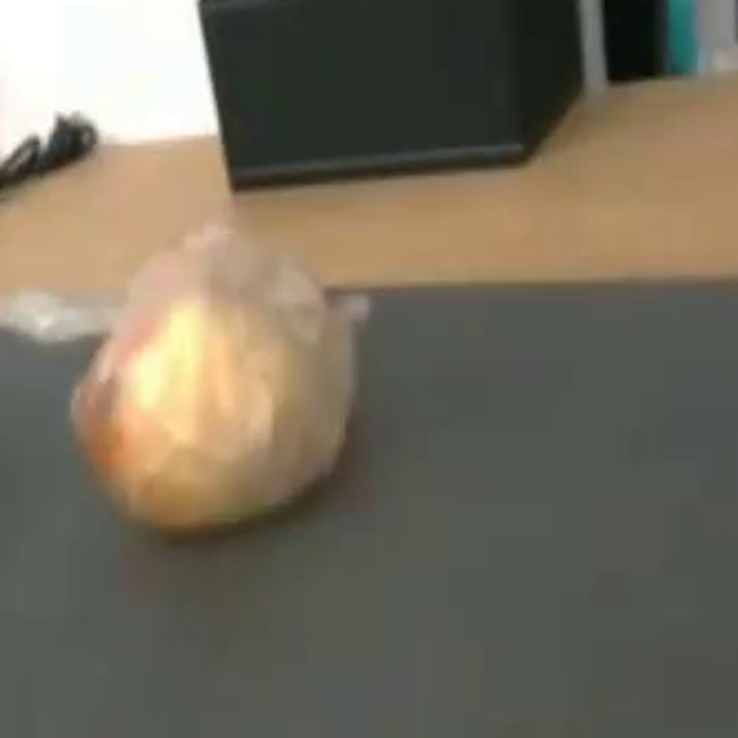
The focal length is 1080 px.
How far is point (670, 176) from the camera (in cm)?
53.6
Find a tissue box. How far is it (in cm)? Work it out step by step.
Pixel: (416, 54)
Edge pixels: (211, 79), (579, 15)
Size in the image = sqrt((579 - 211)^2 + (79 - 15)^2) = 374 px
True size ≈ 22.3 cm
Distance from the camera = focal length * true size / size in the image = 1080 * 22.3 / 374 = 64.4 cm
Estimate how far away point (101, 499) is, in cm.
43.6
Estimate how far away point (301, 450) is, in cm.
37.3
